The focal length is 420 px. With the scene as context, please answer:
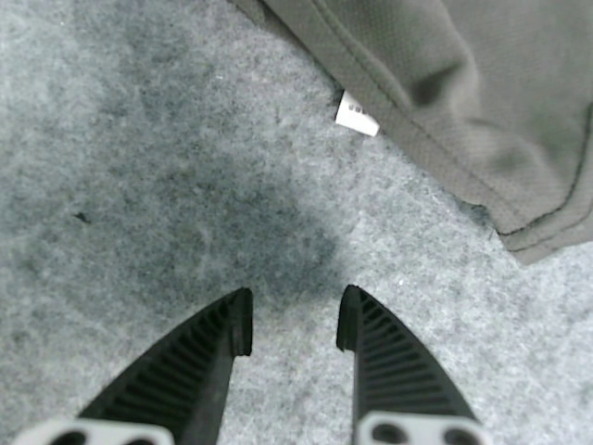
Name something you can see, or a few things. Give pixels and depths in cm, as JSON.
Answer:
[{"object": "bare grey table", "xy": [140, 185], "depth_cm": 13.0}, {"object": "small white tag", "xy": [357, 113], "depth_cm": 13.6}]

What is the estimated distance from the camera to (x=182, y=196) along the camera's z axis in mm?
131

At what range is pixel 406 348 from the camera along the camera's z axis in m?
0.099

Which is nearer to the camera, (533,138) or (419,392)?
(419,392)

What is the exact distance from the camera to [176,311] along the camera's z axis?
128mm

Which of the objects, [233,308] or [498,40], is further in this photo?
[498,40]

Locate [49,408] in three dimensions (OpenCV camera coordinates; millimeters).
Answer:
(-75, 55, 123)

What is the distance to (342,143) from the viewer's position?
137 millimetres

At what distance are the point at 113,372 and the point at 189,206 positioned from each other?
0.055 m

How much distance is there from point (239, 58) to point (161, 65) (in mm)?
25

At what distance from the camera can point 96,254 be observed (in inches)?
5.02

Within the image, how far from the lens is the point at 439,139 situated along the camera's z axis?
0.435ft

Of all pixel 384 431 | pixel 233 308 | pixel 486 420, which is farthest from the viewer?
pixel 486 420

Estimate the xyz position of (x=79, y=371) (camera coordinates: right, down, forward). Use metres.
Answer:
(-0.067, 0.044, 0.125)

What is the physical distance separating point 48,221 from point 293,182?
0.075 m

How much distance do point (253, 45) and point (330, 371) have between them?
0.107m

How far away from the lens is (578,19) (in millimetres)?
146

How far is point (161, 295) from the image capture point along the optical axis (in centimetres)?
12.8
